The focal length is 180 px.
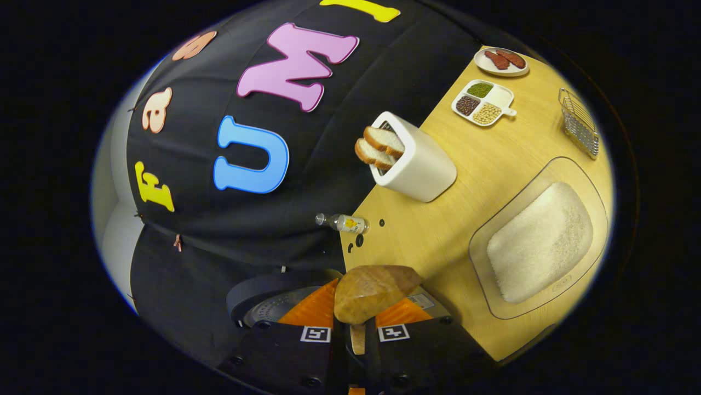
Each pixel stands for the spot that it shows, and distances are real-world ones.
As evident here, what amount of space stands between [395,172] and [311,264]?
0.84m

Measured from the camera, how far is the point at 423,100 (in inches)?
19.46

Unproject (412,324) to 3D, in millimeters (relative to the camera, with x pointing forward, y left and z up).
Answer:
(64, -31, -70)

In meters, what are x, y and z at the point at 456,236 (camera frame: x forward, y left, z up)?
(0.337, -0.235, -0.087)

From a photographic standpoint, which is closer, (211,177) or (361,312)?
(361,312)

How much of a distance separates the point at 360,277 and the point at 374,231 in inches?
21.00

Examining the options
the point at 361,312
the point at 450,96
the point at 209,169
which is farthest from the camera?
the point at 209,169

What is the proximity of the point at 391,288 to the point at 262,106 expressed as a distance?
23.23 inches

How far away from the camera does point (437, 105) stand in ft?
1.46

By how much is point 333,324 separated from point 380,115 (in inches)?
18.92

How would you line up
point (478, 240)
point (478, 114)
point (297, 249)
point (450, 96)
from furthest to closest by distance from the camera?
point (297, 249) > point (450, 96) > point (478, 114) > point (478, 240)

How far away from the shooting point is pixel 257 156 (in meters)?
0.53

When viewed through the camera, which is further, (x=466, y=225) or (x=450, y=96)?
(x=450, y=96)

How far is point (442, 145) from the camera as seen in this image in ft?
1.38

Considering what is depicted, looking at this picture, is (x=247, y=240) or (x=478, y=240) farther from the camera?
(x=247, y=240)

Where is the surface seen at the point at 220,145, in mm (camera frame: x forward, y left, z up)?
(454, 454, 221)

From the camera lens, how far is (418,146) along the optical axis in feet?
0.94

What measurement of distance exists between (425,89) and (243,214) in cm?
92.6

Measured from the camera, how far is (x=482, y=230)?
25.3 cm

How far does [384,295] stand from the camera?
85mm

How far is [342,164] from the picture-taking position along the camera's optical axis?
24.59 inches

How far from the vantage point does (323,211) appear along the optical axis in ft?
2.42

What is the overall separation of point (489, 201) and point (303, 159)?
56.2cm
